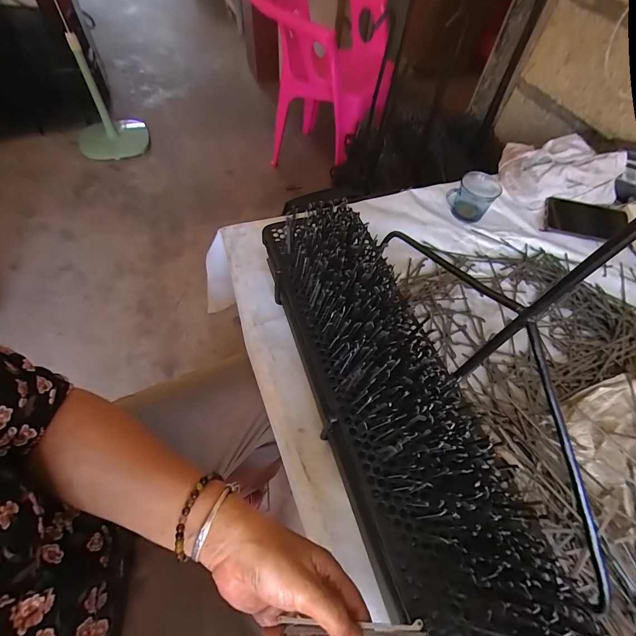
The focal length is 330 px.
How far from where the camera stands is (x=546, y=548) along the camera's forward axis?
0.26 meters

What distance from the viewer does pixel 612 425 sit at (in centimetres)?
42.7

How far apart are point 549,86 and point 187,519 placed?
1552 mm

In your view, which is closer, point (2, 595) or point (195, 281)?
point (2, 595)

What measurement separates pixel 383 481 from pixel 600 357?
0.42 metres

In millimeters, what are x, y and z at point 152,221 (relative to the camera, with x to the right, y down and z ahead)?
(-708, -411, 1458)

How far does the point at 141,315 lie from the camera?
1.21 metres

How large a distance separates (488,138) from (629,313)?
869mm

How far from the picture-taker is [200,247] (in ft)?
4.36

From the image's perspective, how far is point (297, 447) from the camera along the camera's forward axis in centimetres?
39.4

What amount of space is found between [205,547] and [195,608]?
0.586ft

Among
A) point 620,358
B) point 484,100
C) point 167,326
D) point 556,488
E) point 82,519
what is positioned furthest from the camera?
point 484,100

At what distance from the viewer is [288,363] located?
1.505 ft

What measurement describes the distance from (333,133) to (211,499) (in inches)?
70.89

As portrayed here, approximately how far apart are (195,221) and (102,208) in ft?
1.32

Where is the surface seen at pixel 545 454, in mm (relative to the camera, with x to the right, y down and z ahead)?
(278, 167, 395)

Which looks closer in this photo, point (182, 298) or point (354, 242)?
point (354, 242)

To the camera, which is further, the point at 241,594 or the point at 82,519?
the point at 82,519

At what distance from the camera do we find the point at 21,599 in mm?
202

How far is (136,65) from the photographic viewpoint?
74.23 inches

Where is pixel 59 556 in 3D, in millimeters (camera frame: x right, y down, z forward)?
(-206, 190, 265)

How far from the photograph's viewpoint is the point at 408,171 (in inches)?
41.25

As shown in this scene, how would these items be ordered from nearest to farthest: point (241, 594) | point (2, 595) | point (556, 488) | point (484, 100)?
point (2, 595)
point (241, 594)
point (556, 488)
point (484, 100)
